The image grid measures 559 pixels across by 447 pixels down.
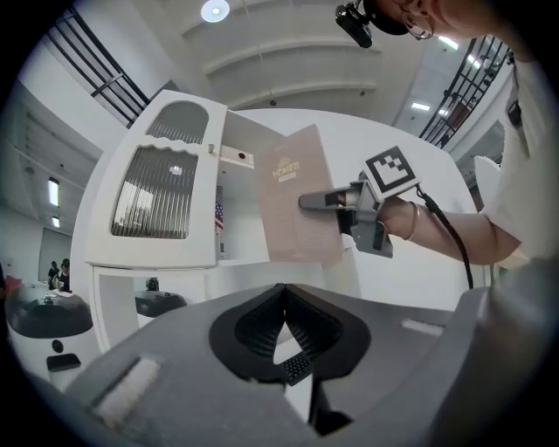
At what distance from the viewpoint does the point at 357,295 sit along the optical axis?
0.63m

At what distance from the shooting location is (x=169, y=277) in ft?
3.45

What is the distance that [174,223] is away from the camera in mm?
249

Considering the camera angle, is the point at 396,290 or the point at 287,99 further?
the point at 287,99

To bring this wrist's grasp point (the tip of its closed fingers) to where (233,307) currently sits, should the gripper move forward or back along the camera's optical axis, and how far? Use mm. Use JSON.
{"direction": "back", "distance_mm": 41}

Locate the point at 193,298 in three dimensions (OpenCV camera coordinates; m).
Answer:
(-0.819, 0.719, 1.004)

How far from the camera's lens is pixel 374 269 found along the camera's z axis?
0.63m

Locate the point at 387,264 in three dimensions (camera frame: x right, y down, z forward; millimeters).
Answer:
(604, 241, 611)

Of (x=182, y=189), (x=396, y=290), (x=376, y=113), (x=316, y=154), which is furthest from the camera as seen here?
(x=376, y=113)

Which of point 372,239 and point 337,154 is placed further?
point 337,154

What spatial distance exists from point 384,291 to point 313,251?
0.69 metres

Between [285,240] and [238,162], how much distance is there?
314 millimetres

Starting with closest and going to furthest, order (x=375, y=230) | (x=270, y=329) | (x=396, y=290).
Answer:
(x=270, y=329)
(x=375, y=230)
(x=396, y=290)

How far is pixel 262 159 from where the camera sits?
304 millimetres

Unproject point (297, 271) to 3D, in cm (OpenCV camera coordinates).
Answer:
(11.7, 34.8, 89.1)

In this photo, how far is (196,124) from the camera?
0.35 m

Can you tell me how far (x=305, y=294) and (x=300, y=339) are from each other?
0.04 m

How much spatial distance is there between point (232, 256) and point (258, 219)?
0.23 meters

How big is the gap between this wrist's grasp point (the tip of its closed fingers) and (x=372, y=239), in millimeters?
152

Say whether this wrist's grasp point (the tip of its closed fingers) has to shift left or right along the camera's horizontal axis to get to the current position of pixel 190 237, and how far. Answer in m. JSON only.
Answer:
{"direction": "left", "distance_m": 0.206}

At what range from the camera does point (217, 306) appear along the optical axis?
0.07m

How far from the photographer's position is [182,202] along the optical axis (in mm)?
273

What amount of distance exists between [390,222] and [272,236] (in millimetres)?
241

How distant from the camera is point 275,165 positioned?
28.6 cm

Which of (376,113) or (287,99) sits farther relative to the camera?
(287,99)

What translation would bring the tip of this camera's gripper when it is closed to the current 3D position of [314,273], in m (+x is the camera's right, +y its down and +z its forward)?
(0.220, 0.304, 0.747)

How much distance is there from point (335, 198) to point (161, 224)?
355 mm
